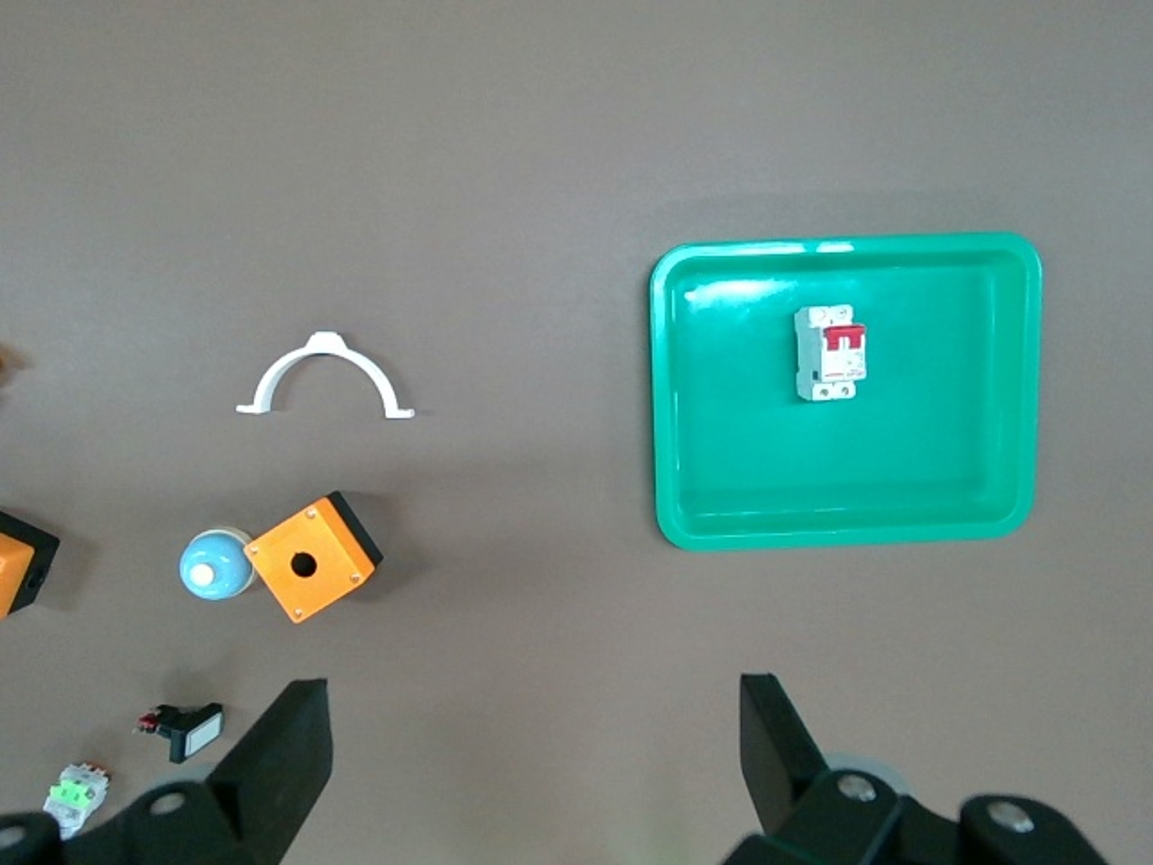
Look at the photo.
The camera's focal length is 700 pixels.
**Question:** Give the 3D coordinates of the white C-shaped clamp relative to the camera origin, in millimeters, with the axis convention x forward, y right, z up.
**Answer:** 599, -223, 79

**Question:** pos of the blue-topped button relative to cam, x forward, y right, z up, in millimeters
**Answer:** 597, -317, -110

